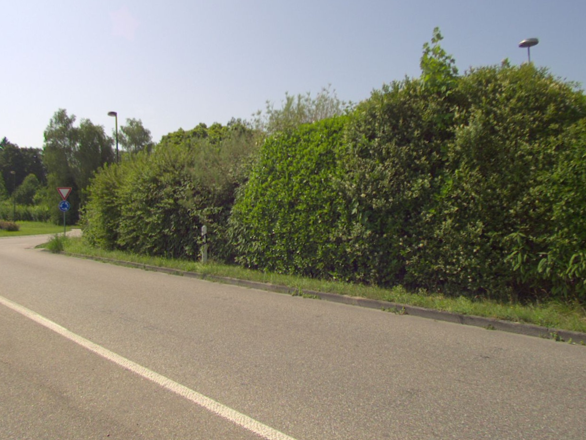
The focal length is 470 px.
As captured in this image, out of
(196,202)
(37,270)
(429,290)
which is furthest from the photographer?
(37,270)

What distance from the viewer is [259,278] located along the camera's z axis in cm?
1076

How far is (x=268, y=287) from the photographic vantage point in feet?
31.4

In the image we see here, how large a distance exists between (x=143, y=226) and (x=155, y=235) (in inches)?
33.1

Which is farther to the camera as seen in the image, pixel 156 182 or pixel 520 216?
pixel 156 182

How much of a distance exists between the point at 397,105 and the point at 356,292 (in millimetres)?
3409

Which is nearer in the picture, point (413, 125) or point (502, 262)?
point (502, 262)

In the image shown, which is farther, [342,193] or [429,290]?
[342,193]

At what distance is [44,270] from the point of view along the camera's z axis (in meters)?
14.6

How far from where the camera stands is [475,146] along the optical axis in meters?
7.38

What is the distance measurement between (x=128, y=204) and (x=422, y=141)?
393 inches

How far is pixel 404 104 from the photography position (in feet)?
27.1

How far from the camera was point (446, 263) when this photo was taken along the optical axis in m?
7.98

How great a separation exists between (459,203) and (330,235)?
8.48ft

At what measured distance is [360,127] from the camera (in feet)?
29.2

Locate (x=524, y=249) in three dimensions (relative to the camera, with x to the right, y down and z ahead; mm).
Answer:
(3216, 392, 6989)

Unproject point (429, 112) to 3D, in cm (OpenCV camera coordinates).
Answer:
(225, -175, 804)

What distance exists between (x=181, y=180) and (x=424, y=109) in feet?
23.1

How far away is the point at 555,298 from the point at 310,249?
13.8 feet

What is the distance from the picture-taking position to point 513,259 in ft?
23.5

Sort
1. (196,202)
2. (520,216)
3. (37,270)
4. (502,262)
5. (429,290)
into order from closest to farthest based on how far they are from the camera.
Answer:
1. (520,216)
2. (502,262)
3. (429,290)
4. (196,202)
5. (37,270)

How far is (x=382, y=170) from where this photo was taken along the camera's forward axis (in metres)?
8.42

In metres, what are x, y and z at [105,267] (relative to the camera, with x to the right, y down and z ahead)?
(-6.11, 1.52, 14.76)
